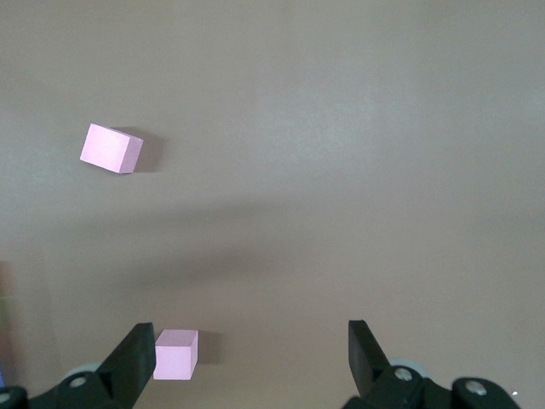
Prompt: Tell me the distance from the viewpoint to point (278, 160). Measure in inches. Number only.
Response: 22.3

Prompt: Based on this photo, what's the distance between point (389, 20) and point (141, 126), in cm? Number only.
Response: 45.2

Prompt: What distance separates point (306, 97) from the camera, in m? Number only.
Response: 0.555

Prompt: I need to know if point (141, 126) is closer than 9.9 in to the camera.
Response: no

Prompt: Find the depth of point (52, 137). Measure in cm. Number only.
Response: 55.6

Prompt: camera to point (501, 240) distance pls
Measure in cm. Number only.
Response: 59.0

